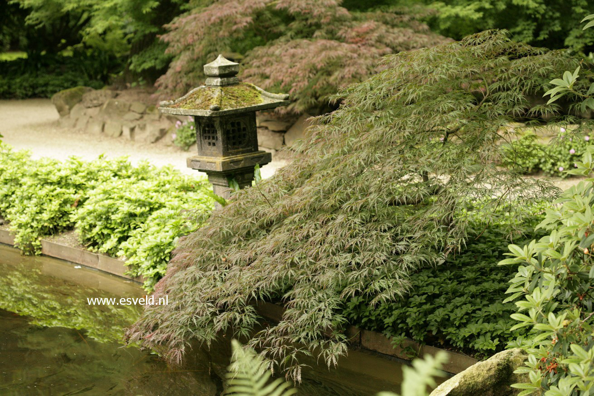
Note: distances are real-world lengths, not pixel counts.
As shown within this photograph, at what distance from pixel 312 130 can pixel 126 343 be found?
6.47ft

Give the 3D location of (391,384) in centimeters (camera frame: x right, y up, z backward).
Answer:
(58, -116, -357)

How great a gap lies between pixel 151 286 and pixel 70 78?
43.8 ft

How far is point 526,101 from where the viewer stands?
140 inches

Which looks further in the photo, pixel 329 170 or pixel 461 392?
pixel 329 170

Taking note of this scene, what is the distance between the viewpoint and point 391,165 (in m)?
3.38

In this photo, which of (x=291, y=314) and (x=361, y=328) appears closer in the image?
(x=291, y=314)

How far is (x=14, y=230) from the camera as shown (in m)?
6.12

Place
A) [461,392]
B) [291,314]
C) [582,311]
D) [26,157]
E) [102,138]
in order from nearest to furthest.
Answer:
1. [582,311]
2. [461,392]
3. [291,314]
4. [26,157]
5. [102,138]

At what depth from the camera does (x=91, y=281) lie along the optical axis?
5.35 m

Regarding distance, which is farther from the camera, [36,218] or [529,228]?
[36,218]

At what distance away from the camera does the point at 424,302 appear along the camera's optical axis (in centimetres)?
383

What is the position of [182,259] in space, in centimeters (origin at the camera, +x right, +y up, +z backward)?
(-79, -42, -399)

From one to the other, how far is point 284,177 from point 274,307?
99 centimetres

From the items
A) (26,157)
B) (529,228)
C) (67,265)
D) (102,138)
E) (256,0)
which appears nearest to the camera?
(529,228)

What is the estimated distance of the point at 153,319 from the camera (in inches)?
145

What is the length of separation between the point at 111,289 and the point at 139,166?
6.20 feet

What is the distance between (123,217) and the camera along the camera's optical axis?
5.43 m

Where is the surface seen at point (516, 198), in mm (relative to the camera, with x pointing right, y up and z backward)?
(1309, -5, -3443)

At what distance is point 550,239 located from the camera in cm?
201

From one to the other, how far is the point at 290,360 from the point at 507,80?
2.28m

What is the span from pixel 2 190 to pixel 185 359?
3811 mm

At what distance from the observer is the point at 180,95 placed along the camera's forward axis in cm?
1005
